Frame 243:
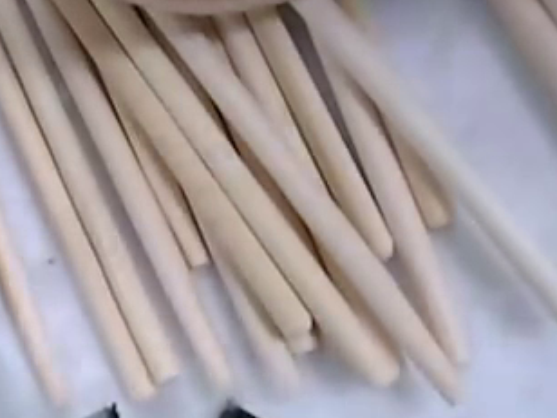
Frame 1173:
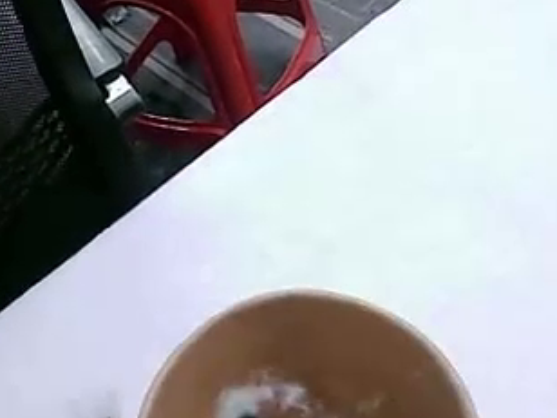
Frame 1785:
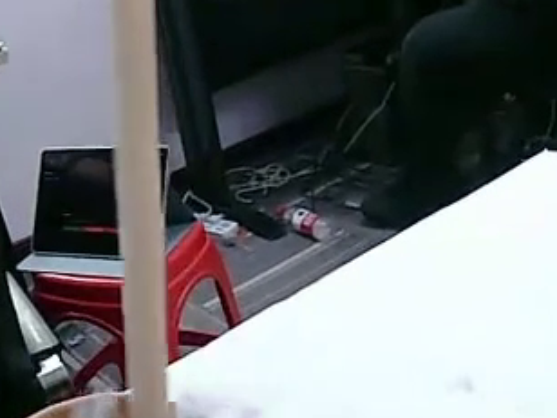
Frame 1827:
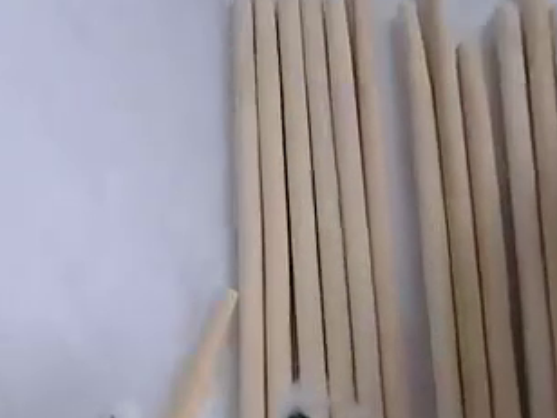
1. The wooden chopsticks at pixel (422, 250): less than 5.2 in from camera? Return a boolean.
False
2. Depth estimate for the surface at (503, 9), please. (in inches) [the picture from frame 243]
Its depth is about 5.7 in.
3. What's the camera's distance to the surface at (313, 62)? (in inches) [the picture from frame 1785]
Looks like 112.1 in.
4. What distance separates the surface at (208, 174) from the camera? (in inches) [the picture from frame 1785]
The camera is 101.0 in from the surface at (208, 174).
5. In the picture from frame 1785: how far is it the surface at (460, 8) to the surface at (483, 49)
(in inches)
Straight line: 5.0 in.
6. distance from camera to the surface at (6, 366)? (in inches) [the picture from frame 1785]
28.2 in from the camera.
